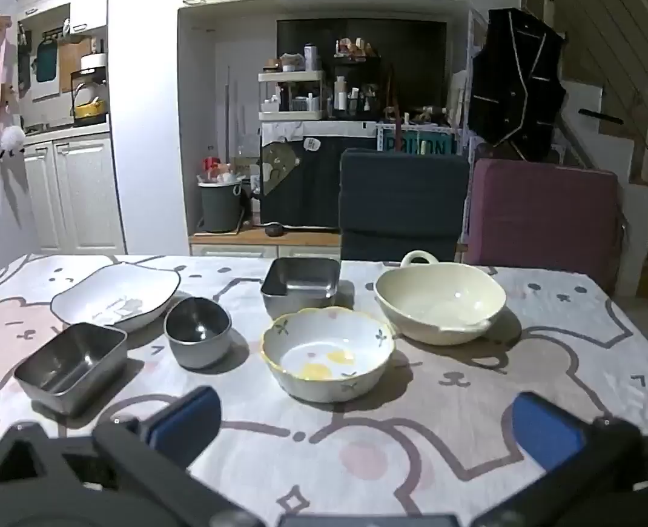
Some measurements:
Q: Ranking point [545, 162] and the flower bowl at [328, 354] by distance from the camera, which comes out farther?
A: That would be point [545, 162].
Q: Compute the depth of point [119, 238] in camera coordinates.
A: Roughly 8.3 feet from the viewpoint.
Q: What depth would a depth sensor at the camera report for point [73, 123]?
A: 7.8 feet.
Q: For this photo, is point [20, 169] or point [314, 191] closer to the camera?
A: The nearer one is point [20, 169].
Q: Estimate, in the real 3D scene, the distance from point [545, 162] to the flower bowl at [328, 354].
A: I'd say 6.6 feet.
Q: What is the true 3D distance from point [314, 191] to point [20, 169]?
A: Estimated: 5.0 feet.
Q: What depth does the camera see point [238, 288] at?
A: The depth is 2.4 feet.
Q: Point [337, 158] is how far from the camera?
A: Roughly 7.6 feet from the viewpoint.
